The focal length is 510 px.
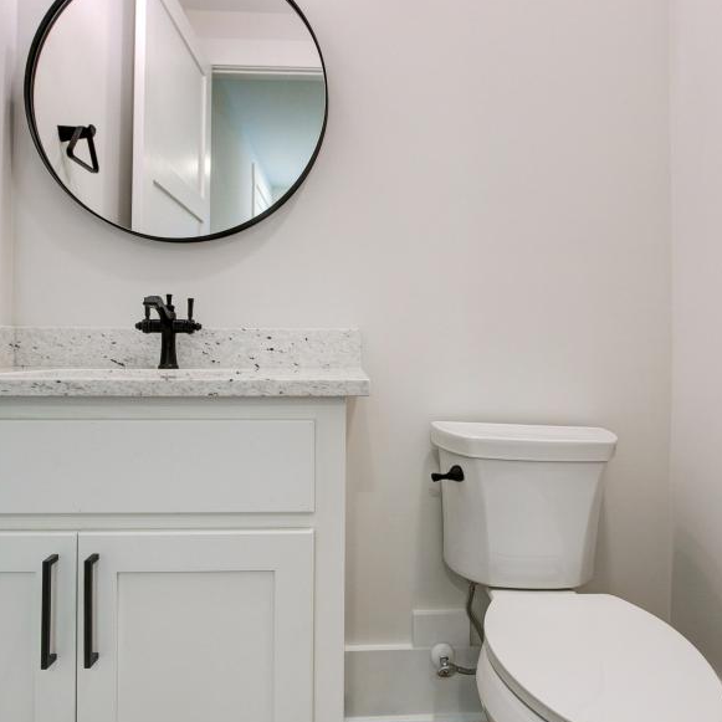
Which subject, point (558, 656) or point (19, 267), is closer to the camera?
point (558, 656)

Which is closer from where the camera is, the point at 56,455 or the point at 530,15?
the point at 56,455

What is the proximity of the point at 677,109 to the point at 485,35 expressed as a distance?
53 centimetres

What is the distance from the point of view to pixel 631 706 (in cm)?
69

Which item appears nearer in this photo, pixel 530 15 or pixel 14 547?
pixel 14 547

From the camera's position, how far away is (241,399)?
2.85ft

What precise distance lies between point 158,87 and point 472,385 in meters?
1.07

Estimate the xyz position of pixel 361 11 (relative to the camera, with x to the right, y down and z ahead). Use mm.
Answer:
(0, -882, 1281)

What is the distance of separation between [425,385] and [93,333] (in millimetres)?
826

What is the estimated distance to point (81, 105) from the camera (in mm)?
1242

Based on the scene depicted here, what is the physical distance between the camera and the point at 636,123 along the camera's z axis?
1.31 meters

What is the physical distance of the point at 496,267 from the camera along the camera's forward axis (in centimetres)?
130

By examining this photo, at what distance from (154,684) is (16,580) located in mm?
282

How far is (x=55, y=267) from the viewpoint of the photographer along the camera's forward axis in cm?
127

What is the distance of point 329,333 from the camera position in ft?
4.15

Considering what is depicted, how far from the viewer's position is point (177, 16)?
126cm

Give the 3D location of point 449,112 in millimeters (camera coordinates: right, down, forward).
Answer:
(225, -633, 1292)

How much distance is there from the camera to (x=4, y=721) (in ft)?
2.80

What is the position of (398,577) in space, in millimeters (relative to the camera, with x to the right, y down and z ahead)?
(95, 548, 1308)

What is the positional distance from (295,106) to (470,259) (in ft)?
1.90

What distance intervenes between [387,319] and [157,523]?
700 millimetres

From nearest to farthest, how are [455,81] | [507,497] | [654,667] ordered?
[654,667], [507,497], [455,81]

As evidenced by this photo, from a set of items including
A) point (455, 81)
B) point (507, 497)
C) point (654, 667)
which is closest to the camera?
point (654, 667)
